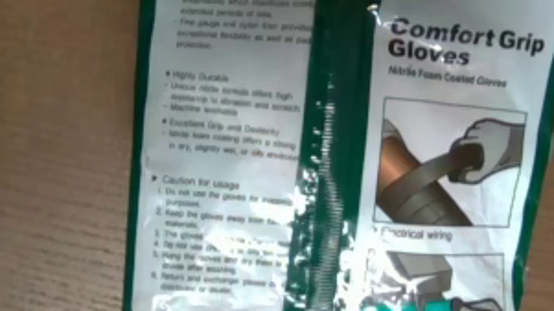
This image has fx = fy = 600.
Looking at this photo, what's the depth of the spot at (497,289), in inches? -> 7.9 inches
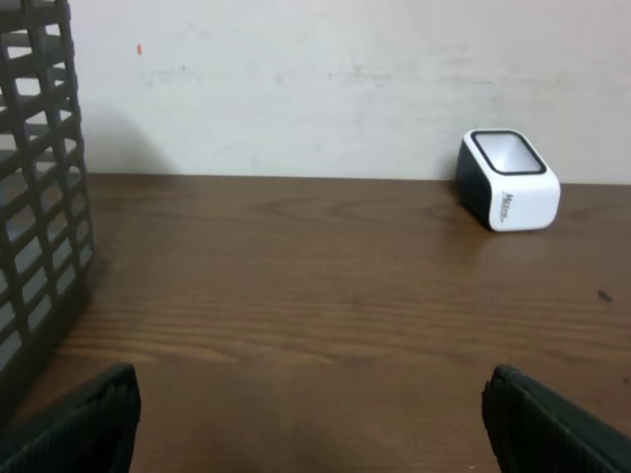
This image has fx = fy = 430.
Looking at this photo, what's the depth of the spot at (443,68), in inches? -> 21.8 inches
